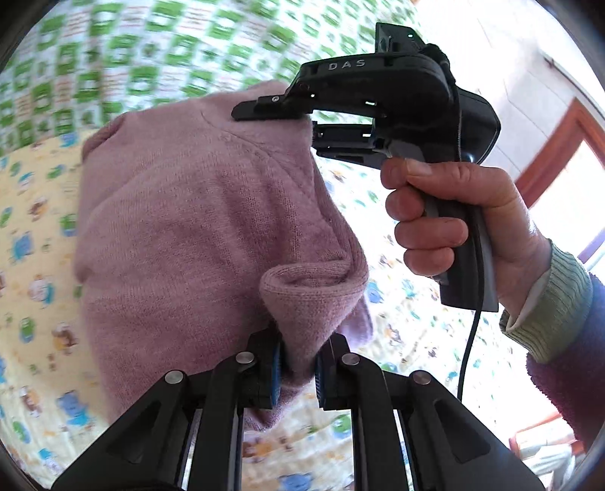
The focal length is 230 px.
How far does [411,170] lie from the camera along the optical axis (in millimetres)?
96

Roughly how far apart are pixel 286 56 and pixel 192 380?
348 millimetres

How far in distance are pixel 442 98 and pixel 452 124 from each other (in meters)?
0.013

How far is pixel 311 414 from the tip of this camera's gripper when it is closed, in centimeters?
11.9

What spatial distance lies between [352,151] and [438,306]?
30.1cm

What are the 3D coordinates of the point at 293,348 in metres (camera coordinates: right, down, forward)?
(-0.002, 0.038, 0.087)

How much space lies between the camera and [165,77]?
18.8 cm

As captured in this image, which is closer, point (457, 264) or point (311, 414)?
point (457, 264)

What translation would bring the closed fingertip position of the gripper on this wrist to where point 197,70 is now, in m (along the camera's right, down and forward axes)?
(-0.123, -0.258, 0.070)

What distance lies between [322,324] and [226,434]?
5.3 centimetres

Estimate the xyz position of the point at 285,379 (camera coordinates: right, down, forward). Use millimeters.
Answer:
(-5, 56, 93)

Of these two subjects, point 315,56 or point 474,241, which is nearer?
point 474,241

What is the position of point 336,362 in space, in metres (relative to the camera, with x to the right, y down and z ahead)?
(0.014, 0.040, 0.078)

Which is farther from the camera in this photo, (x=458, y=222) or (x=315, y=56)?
(x=315, y=56)

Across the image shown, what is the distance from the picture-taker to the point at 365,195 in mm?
351

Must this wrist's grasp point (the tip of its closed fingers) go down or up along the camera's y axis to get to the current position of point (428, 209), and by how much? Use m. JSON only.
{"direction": "up", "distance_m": 0.056}

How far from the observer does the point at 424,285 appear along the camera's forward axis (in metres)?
0.330

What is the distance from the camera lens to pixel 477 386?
0.310 meters

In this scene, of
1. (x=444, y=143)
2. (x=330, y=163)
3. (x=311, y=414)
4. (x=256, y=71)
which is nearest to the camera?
(x=444, y=143)

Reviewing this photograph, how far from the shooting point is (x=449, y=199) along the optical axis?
0.091 m

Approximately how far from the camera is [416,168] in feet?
0.310

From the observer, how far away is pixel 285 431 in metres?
0.157

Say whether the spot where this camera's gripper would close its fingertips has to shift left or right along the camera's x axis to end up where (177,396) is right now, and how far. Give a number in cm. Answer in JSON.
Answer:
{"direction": "left", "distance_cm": 3.7}

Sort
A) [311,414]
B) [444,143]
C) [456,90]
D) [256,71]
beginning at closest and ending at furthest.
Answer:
[456,90] → [444,143] → [311,414] → [256,71]

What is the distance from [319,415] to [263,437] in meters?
0.055

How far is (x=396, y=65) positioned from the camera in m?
0.069
